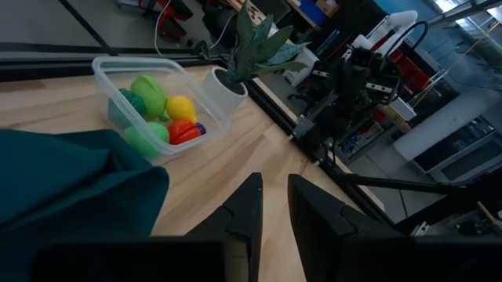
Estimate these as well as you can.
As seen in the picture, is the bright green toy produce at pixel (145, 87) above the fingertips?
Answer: yes
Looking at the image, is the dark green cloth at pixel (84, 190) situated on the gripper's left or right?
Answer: left
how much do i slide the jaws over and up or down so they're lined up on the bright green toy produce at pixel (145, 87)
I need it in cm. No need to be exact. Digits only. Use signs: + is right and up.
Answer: -18, 0
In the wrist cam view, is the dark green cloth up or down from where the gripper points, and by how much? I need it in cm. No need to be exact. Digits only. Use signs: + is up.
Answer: -7
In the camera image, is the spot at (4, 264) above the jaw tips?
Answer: no
